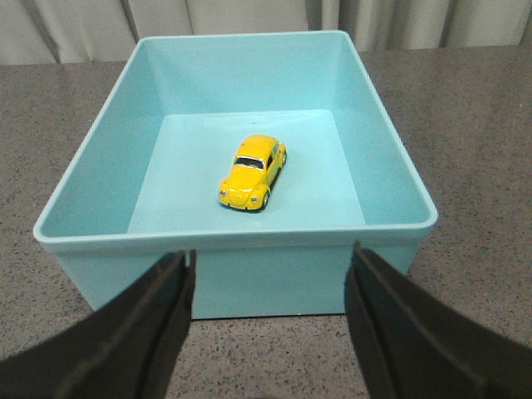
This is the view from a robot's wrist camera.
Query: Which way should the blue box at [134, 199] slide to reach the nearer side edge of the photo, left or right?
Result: left
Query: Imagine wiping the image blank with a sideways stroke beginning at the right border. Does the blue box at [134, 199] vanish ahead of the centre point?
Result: no
